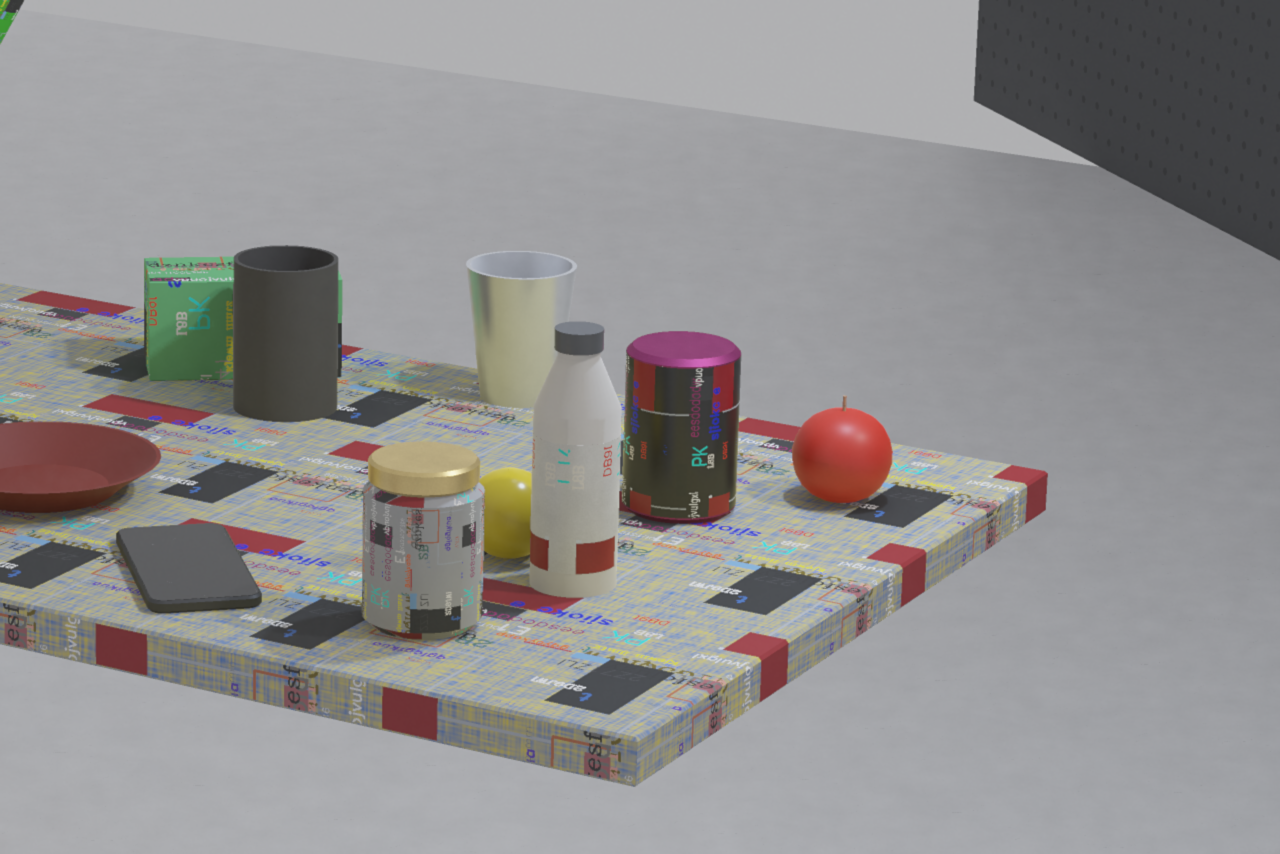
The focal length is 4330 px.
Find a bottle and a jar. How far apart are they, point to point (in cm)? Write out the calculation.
Bottle: at (575, 470), depth ≈ 261.4 cm
Jar: at (423, 540), depth ≈ 253.4 cm
Offset in the image plane ≈ 9.6 cm
Depth offset = 261.4 - 253.4 = 8.0 cm
Straight-line distance = √(offset in the image plane² + depth offset²) = √(9.6² + 8.0²) = 12.5 cm
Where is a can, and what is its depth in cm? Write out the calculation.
Position in the image: (681, 427)
Edge pixels: (678, 523), (684, 331)
Apparent size = √((684 - 678)² + (523 - 331)²) = 192 px
Real size ≈ 12.5 cm
Distance from the camera = focal length × real size / apparent size = 4330 × 12.5 / 192 = 281.9 cm
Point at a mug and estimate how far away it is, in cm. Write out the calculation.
Position in the image: (285, 333)
Edge pixels: (285, 245), (285, 421)
Apparent size = 421 - 245 = 176 px
Real size ≈ 12.8 cm
Distance from the camera = focal length × real size / apparent size = 4330 × 12.8 / 176 = 314.9 cm
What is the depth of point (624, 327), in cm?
631.7
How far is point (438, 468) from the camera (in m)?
2.536
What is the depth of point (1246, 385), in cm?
612.3
